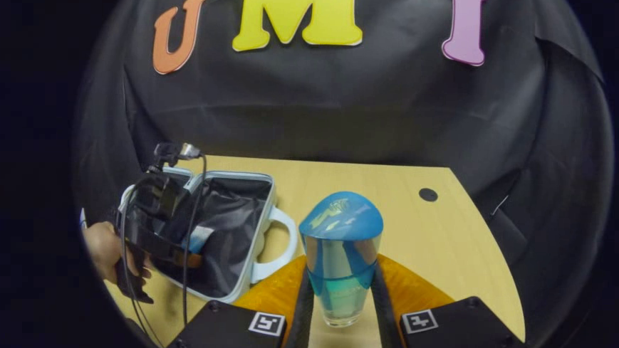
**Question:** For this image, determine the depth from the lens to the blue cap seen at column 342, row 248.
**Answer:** 9.7 cm

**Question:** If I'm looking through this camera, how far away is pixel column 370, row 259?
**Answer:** 10.5 cm

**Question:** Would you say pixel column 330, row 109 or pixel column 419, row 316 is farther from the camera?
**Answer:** pixel column 330, row 109

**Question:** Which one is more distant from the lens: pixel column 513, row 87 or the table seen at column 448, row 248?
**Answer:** pixel column 513, row 87

